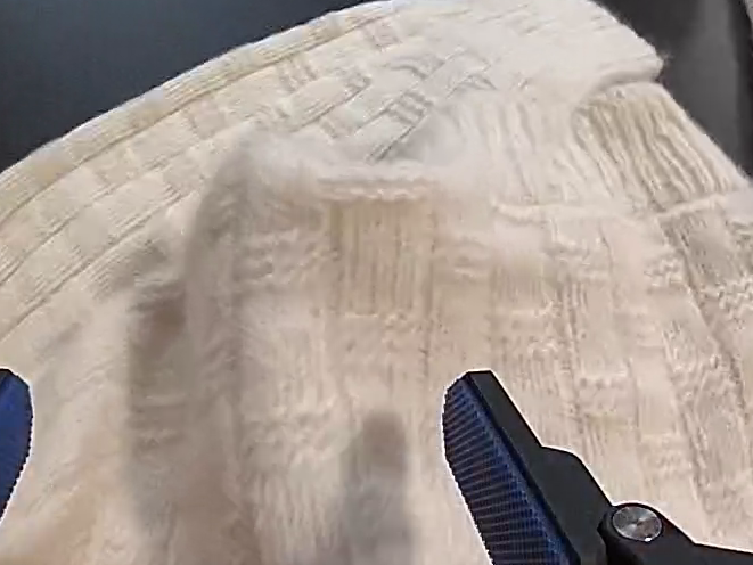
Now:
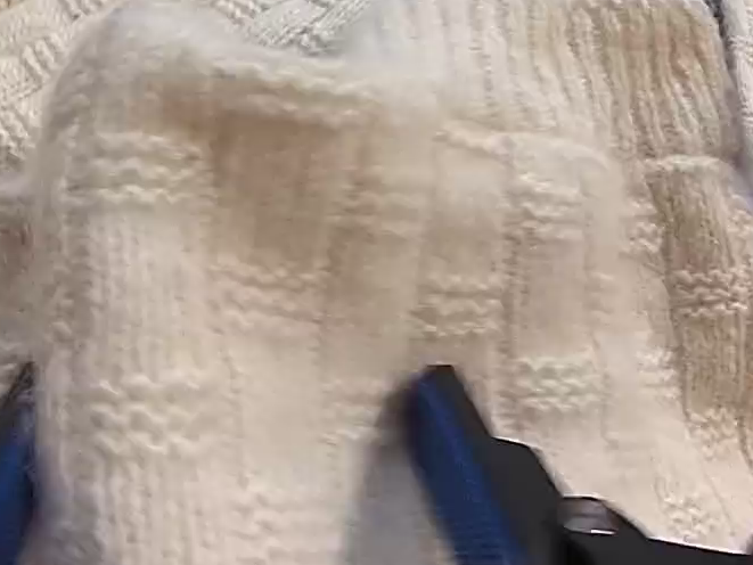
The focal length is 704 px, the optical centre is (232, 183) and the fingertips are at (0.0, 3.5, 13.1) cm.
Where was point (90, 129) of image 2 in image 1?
[239, 237]
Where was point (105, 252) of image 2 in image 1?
[254, 324]
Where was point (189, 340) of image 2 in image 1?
[314, 380]
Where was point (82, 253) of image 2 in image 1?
[239, 326]
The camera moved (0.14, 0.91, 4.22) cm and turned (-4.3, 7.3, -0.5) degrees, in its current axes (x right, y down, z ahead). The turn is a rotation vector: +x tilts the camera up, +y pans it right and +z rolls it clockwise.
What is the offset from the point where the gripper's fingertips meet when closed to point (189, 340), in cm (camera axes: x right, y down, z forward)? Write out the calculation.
In image 1: (314, 380)
Lens distortion: too large to triangulate
Depth: about 11.7 cm
Right of the camera = (x - centre x) * depth / focal length = (189 - 232) * 11.7 / 704 = -0.7 cm
Down from the camera = (y - centre y) * depth / focal length = (340 - 183) * 11.7 / 704 = 2.6 cm
Offset = (right, down, depth) - fingertips = (-0.7, 2.6, 11.7) - (0.0, 3.5, 13.1) = (-0.7, -0.9, -1.4) cm
If I closed now, would that point be between the fingertips? maybe
